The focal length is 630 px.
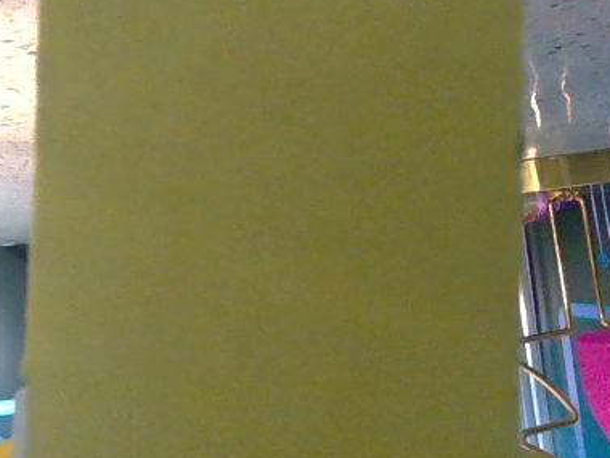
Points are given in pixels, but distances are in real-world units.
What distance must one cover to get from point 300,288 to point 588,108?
241 millimetres

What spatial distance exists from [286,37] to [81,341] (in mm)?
28

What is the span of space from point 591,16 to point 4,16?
12.6cm

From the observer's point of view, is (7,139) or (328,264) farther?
(7,139)

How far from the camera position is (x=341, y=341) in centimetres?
4.9

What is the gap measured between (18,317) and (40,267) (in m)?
0.843

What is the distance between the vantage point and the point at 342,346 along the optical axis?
1.93 inches

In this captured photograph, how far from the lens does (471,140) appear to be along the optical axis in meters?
0.049

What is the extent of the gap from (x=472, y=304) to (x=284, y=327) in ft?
0.048

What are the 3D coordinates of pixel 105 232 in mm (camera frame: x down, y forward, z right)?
(0, 47, -15)

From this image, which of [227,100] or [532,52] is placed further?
[532,52]

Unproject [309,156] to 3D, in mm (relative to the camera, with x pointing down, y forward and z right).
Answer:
(-6, 48, 0)

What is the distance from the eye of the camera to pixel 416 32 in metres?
0.048

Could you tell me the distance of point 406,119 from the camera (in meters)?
0.048

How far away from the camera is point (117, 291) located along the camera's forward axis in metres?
0.047

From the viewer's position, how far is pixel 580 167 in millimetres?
400

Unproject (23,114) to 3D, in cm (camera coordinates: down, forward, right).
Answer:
(-3.2, 16.9, -8.0)

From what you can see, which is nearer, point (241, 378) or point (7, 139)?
point (241, 378)

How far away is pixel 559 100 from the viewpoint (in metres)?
0.234

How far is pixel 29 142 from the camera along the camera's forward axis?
20.4 centimetres

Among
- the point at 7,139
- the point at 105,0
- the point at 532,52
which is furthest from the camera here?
the point at 7,139

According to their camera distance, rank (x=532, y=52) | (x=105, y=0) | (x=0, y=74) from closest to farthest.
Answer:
(x=105, y=0), (x=0, y=74), (x=532, y=52)
